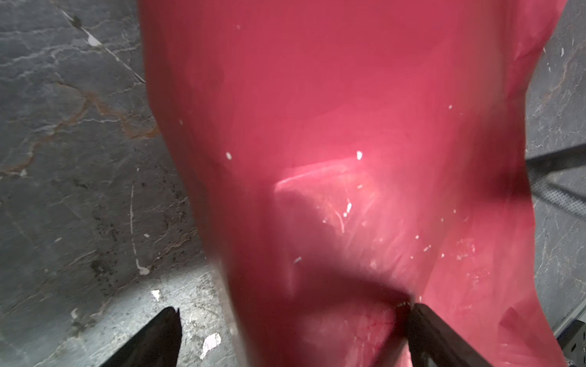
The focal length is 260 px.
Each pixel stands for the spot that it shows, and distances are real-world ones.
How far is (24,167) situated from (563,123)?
49.1 centimetres

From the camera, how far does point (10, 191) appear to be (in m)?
0.10

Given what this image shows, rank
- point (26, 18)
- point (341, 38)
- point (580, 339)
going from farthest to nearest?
point (580, 339), point (26, 18), point (341, 38)

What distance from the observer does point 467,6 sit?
0.07 metres

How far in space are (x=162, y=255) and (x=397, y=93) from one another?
0.12 m

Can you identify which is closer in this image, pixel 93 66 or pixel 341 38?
pixel 341 38

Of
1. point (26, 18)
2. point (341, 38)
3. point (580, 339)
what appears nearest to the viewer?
point (341, 38)

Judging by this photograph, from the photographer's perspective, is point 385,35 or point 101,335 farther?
point 101,335

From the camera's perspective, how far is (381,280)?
0.275ft

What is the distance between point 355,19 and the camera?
2.35 inches

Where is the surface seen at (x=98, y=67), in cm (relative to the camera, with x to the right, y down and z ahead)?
(-8.2, -4.6, 10.8)

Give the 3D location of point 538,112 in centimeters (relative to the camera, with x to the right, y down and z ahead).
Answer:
(27.2, -7.3, 28.3)

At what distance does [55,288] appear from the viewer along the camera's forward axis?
10.7cm

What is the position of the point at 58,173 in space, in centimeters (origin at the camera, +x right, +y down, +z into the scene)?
(-9.5, -0.4, 10.5)

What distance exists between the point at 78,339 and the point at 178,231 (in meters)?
0.06

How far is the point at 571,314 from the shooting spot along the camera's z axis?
0.36 m

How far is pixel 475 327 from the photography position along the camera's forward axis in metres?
0.11

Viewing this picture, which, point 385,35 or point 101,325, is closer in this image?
point 385,35

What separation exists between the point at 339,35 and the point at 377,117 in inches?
0.82

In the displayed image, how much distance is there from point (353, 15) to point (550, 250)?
1.361ft

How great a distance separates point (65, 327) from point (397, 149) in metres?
0.14

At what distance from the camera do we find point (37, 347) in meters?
0.11

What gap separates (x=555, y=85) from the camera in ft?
0.98
